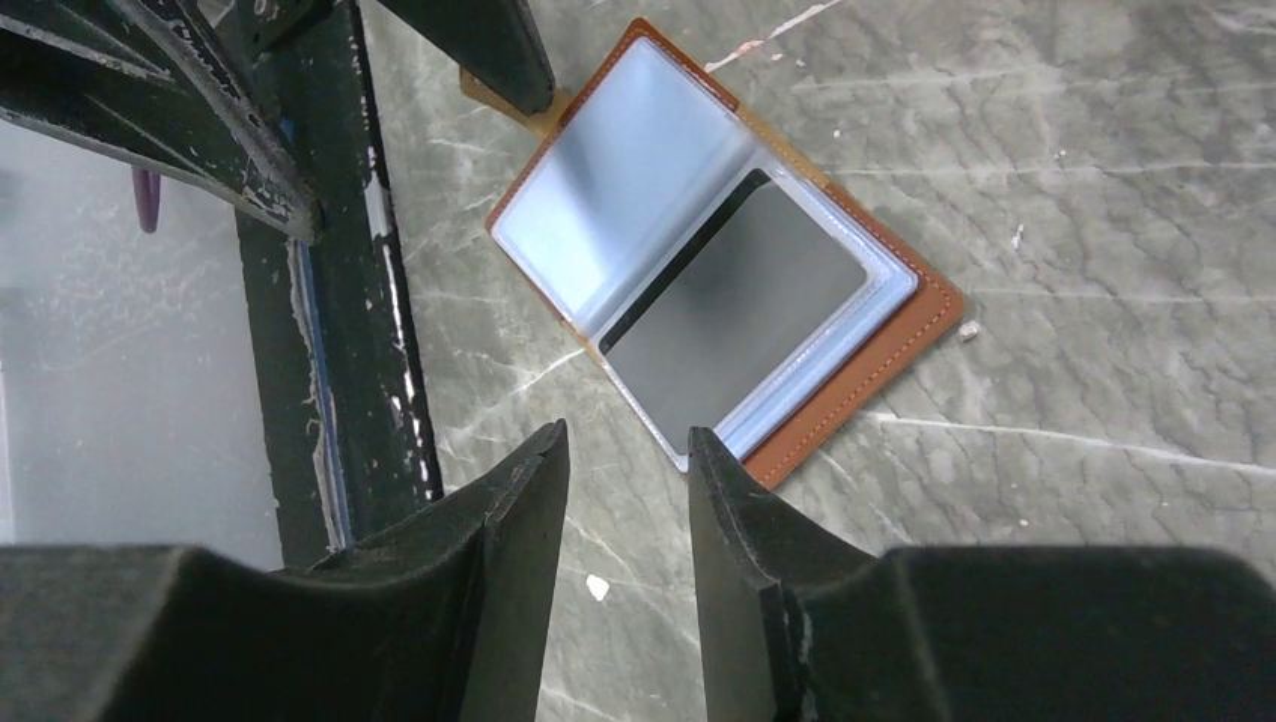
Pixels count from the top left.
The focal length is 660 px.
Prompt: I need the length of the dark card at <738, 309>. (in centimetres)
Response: 8.4 cm

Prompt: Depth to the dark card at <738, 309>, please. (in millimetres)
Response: 214 mm

